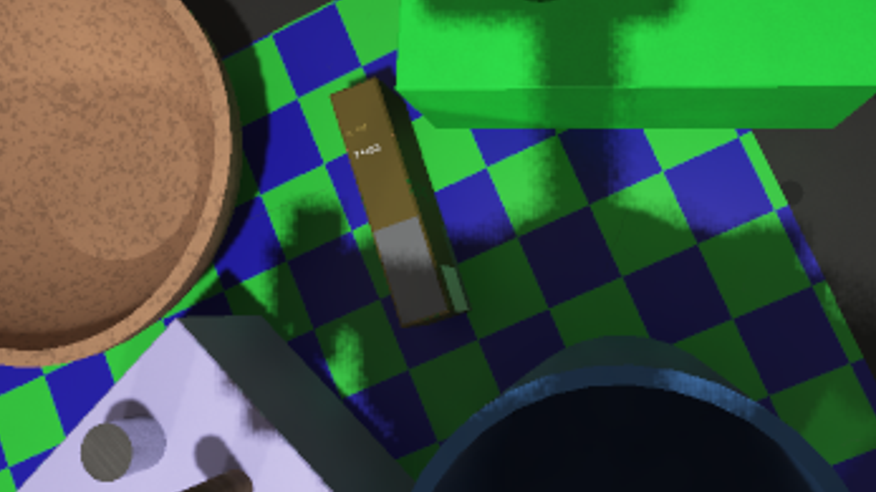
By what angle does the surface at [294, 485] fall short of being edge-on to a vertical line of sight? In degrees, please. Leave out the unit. 90
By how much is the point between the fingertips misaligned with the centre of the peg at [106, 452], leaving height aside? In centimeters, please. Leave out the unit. 10.4
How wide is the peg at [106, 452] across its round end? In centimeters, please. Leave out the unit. 1.4
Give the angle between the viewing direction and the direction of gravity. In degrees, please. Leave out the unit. 14
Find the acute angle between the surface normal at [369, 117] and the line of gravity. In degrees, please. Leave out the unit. 1
